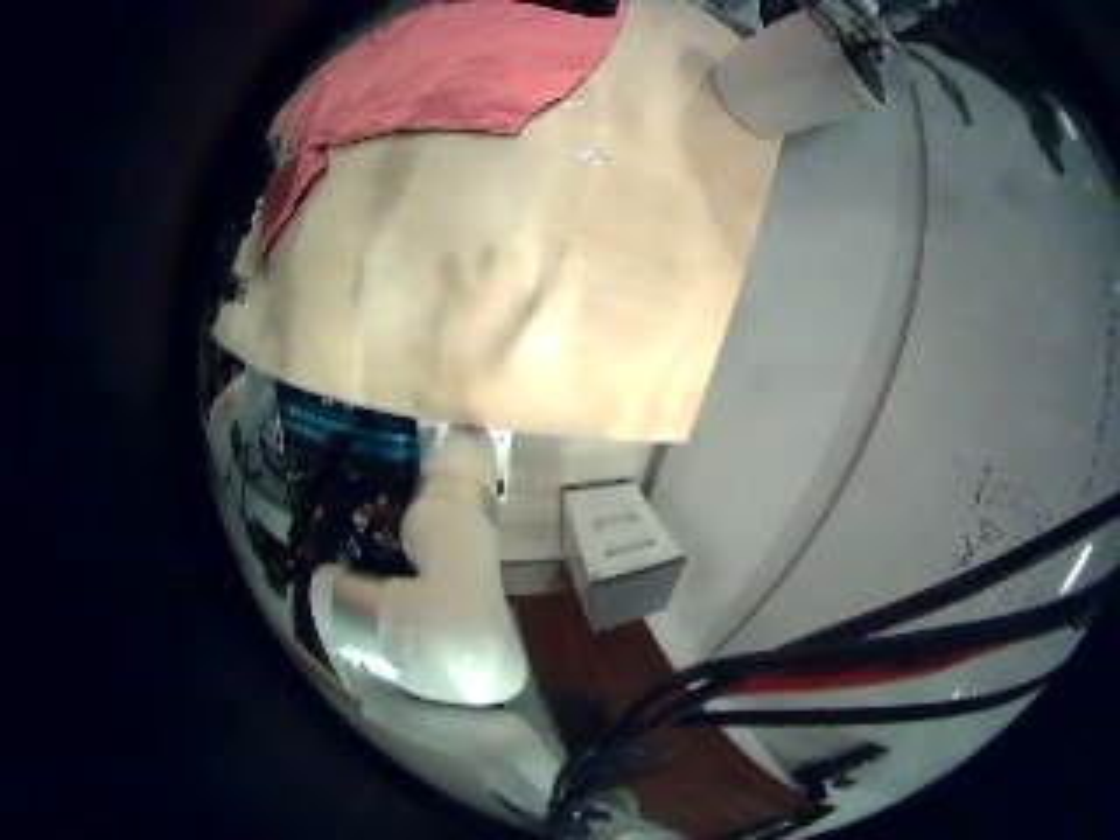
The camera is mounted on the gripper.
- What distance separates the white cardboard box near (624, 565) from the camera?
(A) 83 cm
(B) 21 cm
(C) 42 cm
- A
